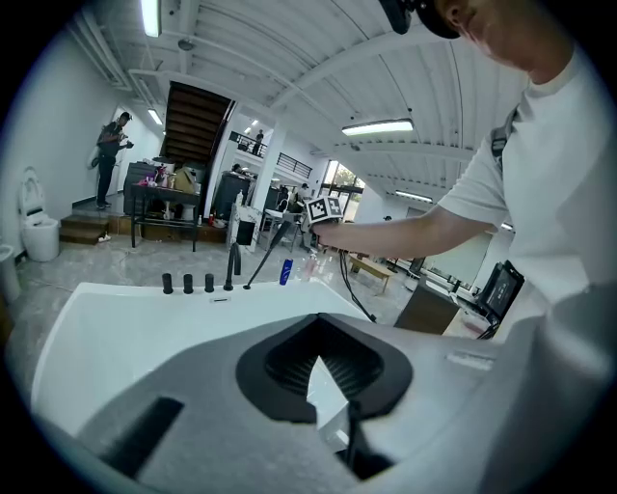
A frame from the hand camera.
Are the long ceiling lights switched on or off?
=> Switched on
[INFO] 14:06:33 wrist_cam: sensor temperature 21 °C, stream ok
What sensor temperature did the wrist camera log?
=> 21 °C
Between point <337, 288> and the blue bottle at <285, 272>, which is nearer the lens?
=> blue bottle at <285, 272>
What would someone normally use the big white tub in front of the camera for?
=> It is normally used for taking a bath.
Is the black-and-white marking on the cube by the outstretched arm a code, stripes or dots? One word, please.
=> Code
